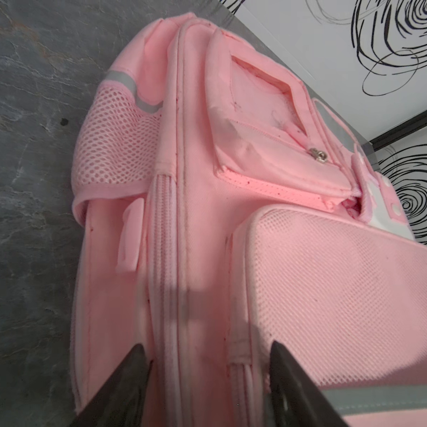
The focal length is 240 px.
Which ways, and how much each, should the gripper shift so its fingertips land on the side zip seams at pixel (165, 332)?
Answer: To get to the side zip seams at pixel (165, 332): 17 millimeters to the left, 6 millimeters up and 5 millimeters forward.
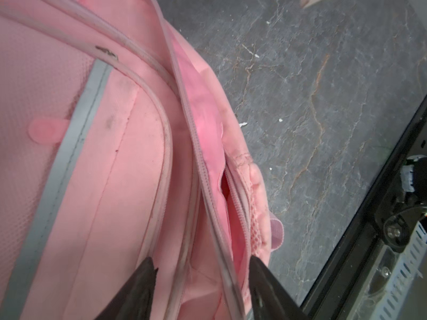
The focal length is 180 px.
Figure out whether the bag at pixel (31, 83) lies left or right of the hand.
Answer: Hmm, left.
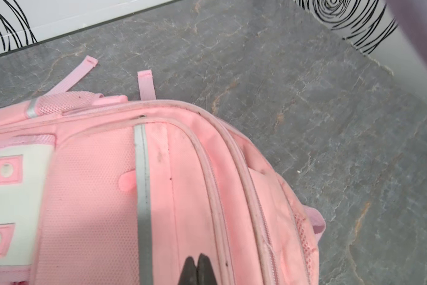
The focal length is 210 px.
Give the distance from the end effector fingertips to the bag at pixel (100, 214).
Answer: I'd put it at 106 millimeters.
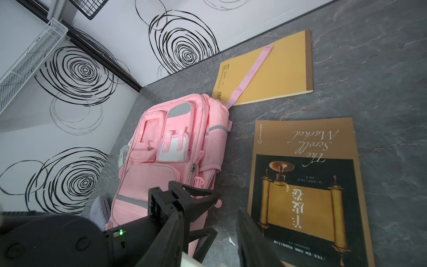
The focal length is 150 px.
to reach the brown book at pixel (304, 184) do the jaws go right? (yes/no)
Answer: Yes
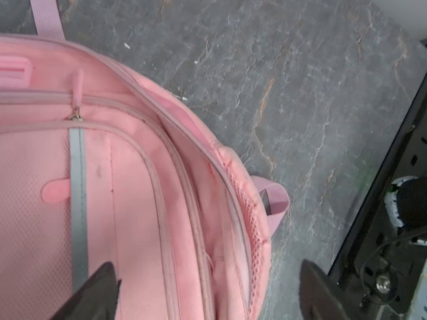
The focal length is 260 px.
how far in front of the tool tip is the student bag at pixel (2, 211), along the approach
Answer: That'd be 68 millimeters.
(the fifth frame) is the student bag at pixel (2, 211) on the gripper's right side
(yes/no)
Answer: No
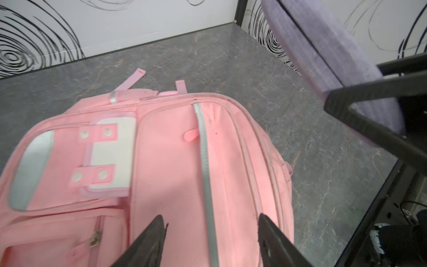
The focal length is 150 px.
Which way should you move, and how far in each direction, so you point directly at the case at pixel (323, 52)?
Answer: 85 millimeters to the right and 89 millimeters up to line up with the case at pixel (323, 52).
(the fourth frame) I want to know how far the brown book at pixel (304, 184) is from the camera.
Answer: I'd estimate 225 millimeters.
